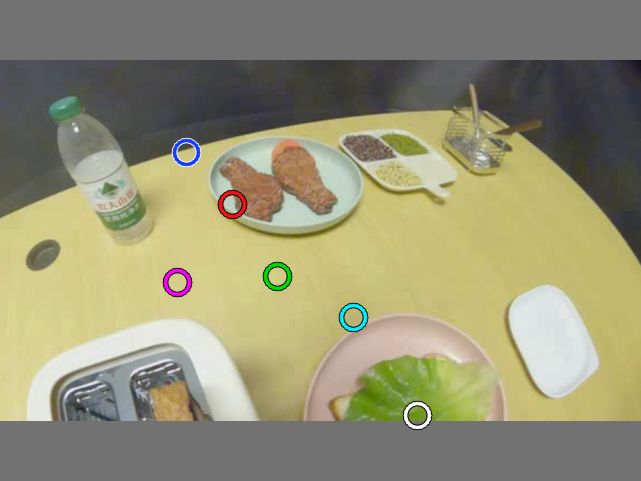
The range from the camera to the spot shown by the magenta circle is 0.39 m.
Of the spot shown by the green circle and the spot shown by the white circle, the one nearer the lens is the spot shown by the white circle.
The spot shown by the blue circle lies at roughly 0.59 m from the camera.
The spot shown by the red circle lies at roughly 0.47 m from the camera.
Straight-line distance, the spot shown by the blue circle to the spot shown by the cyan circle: 0.42 m.
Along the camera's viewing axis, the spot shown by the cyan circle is 0.38 m out.
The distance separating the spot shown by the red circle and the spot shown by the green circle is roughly 0.14 m.
